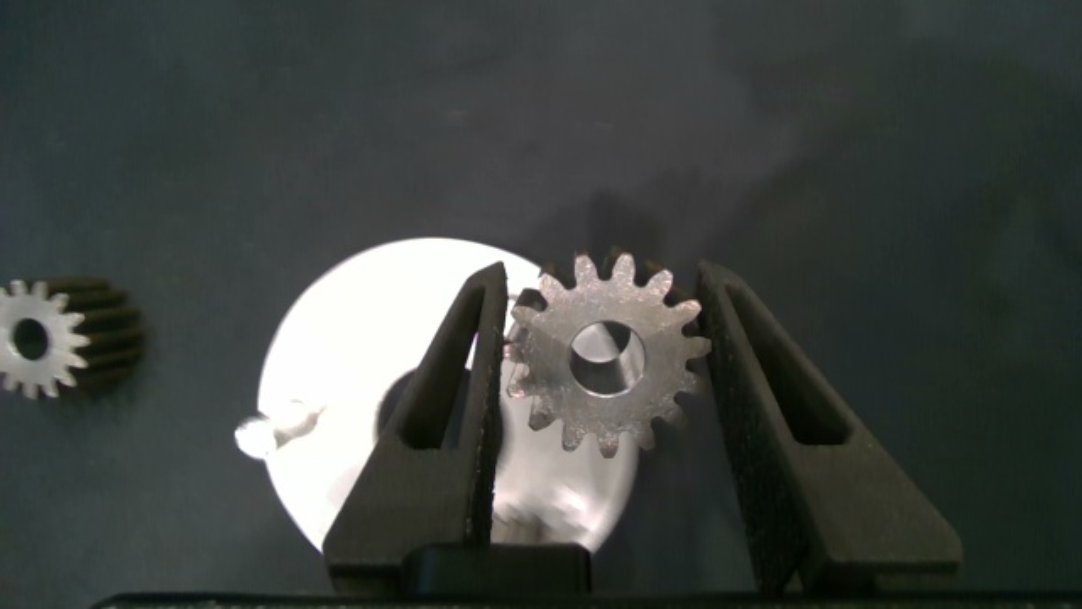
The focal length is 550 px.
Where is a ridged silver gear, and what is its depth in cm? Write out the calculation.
Location: (24, 303)
Opposite edges: (44, 283), (44, 393)
Size in the image = 393 − 283 = 110 px
True size ≈ 3.9 cm
Depth = focal length × true size ÷ size in the image = 550 × 3.9 ÷ 110 = 19.5 cm
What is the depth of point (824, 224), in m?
0.187
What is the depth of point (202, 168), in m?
0.206
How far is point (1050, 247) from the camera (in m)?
0.182
